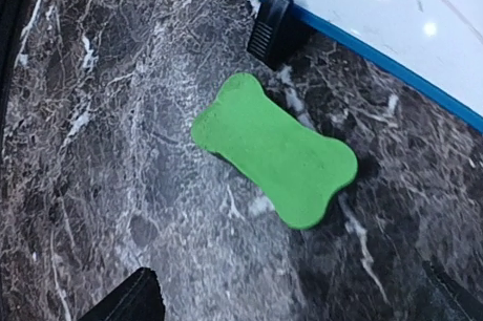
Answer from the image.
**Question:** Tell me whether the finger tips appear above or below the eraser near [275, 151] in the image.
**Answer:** below

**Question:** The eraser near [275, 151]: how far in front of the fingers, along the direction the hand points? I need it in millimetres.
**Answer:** approximately 60 millimetres

